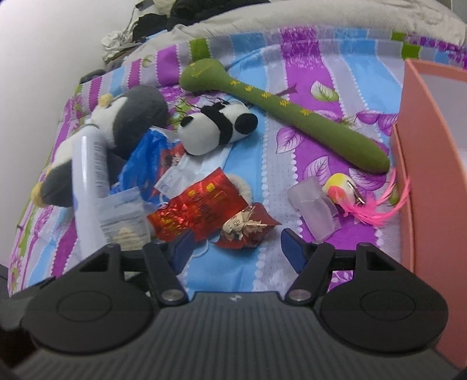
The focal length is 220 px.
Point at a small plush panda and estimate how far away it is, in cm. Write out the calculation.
Position in the image: (216, 129)
Opposite edges: (208, 105), (225, 146)
Apparent size = √((225 - 208)² + (146 - 105)²) = 44 px
Actual size ≈ 6.0 cm
Depth = focal length · actual size / apparent size = 220 · 6.0 / 44 = 30.0 cm
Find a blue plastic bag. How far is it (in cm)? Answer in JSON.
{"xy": [146, 164], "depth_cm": 25.6}
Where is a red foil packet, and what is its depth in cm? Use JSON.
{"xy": [198, 207], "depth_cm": 22.2}
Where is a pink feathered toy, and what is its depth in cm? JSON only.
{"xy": [350, 193], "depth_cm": 19.0}
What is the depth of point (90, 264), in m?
0.072
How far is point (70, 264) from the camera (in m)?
0.272
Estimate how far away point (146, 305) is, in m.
0.053
